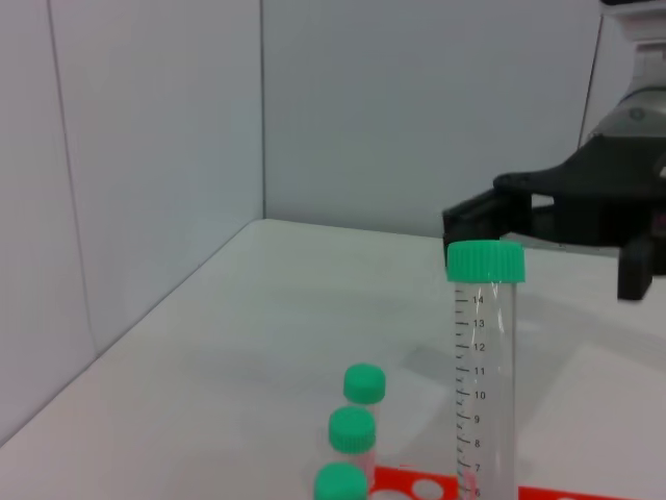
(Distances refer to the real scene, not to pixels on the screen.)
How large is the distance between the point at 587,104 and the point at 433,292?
272mm

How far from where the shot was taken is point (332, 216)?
0.827m

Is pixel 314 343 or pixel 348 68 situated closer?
pixel 314 343

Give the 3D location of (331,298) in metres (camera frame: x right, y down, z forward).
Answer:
(0.006, 0.046, 0.634)

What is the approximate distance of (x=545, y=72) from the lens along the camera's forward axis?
2.296ft

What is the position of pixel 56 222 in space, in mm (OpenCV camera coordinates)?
(-187, -21, 444)

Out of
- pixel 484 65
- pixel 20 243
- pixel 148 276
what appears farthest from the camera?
pixel 484 65

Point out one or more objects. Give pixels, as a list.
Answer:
- tube [484,365]

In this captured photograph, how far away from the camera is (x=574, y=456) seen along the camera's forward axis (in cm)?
43.8

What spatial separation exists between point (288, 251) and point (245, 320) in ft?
0.554

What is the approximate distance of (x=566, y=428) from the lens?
46.6cm

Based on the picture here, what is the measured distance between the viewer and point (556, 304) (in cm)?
64.5

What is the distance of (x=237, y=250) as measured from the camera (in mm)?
731

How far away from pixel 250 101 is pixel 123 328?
326 mm

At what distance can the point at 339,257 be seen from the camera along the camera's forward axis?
0.728 metres

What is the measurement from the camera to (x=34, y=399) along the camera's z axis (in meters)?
0.452

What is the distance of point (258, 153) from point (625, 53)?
0.429 m

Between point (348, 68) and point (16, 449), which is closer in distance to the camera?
point (16, 449)
